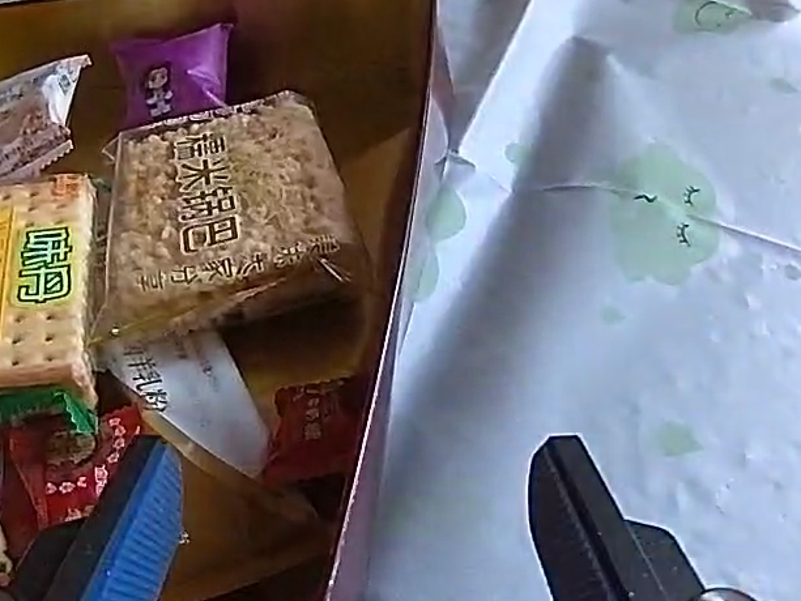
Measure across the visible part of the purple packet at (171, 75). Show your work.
Real span ≈ 4.3 cm
Endpoints: (124, 84), (226, 66)
Span in the image = sqrt((226 - 124)^2 + (84 - 66)^2) = 104 px
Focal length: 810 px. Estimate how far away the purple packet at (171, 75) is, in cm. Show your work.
Distance from the camera = focal length * real span / span in the image = 810 * 4.3 / 104 = 33.5 cm
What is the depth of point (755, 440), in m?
0.209
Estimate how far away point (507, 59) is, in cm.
34.0
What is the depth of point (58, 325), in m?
0.212
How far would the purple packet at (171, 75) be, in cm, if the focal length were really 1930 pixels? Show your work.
Distance from the camera = focal length * real span / span in the image = 1930 * 4.3 / 104 = 79.8 cm
